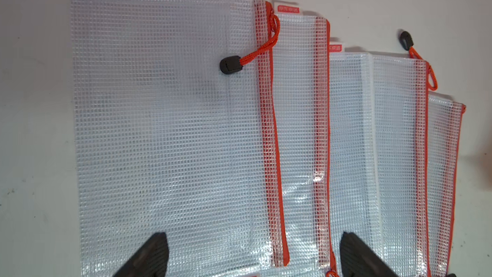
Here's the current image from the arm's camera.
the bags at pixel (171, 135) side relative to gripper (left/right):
left
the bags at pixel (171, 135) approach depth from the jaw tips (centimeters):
11.4
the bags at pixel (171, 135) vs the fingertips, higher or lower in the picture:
higher
